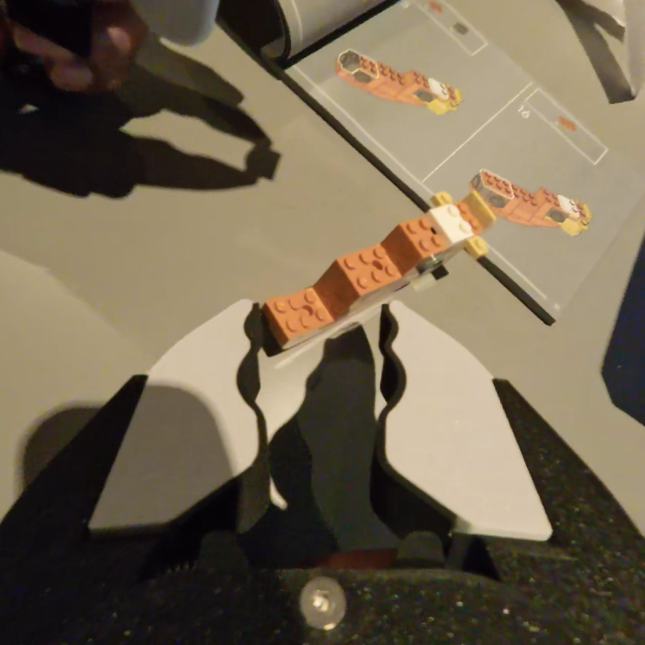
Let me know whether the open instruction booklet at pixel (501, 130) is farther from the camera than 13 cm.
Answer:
Yes.
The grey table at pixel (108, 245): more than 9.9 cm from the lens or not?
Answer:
Yes.
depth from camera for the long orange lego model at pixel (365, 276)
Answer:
Depth: 13 cm.
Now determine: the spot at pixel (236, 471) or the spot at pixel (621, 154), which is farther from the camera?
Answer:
It would be the spot at pixel (621, 154).
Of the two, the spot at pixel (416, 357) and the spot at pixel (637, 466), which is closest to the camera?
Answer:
The nearer one is the spot at pixel (416, 357).
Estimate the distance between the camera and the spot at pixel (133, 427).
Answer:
Maybe 8 cm.
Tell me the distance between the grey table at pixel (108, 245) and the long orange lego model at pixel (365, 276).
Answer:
I get 10 cm.
